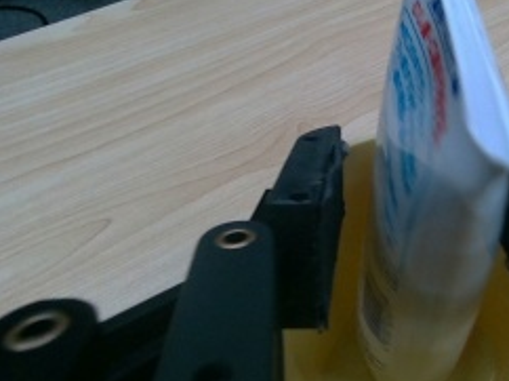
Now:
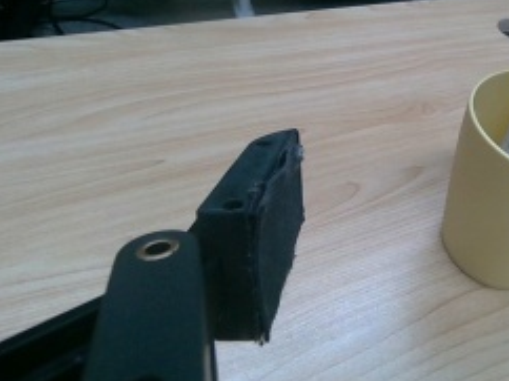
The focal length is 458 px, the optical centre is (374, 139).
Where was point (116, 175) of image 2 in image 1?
out of view
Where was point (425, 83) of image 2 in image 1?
[306, 85]
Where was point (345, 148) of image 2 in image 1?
[174, 241]
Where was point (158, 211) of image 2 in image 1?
out of view
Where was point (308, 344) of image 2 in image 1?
out of view
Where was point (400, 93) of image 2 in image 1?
[266, 114]
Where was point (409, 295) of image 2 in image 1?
out of view
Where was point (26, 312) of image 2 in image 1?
out of view
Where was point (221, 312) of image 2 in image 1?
on the gripper
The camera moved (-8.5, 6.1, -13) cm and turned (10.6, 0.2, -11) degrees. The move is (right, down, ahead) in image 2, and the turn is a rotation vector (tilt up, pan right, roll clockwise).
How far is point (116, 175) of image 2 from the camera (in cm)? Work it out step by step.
In image 1: out of view, so can't triangulate
Estimated depth ≈ 28.9 cm
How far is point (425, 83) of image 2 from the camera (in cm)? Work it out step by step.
In image 1: (306, 85)
Lens distortion: small
With the camera's turn undone = (306, 85) rotated by (-10.6, -0.2, 11) degrees = (308, 157)
Shift in x = 308 − 425 = -117 px
Pixels from centre = 308 − 374 = -66 px
Depth = (focal length × move right − pixels from centre × move ahead) / shift = (458 × (-8.5) − (-66) × (-13)) / (-117) = (-3893 − 858) / (-117) = -4751 / (-117) = 40.6 cm
